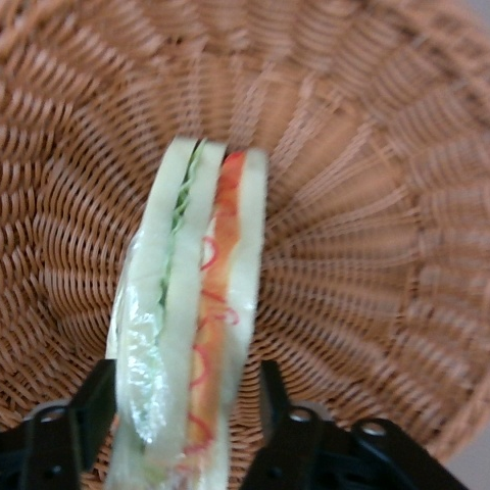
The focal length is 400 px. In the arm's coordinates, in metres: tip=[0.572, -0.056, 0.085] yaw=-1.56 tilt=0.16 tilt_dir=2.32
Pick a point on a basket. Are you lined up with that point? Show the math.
Basket: pixel (392, 119)
Spot straight below the gripper: (189, 377)
Offset right in the picture ≈ 0.089 m
Offset up in the picture ≈ 0.103 m
Picture right, in the arm's axes = (cos(yaw), sin(yaw)) = (cos(-1.56), sin(-1.56)) = (0.011, -1.000)
Picture up, in the arm's axes = (-sin(yaw), cos(yaw)) = (1.000, 0.011)
Move = offset right × picture right + offset up × picture up = 0.089 × (0.011, -1.000) + 0.103 × (1.000, 0.011) = (0.104, -0.088) m
Target = tip + move = (0.572, -0.056) + (0.104, -0.088) = (0.676, -0.144) m
Length of the move = √(0.104² + (-0.088)²) = 0.136 m
Lined up (within 0.02 m)? 0.136 ≥ 0.02, so no
